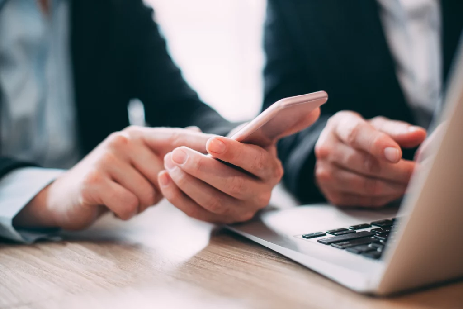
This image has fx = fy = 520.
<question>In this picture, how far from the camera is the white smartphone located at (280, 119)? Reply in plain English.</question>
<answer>Looking through the camera, the white smartphone located at (280, 119) is about 0.438 m away.</answer>
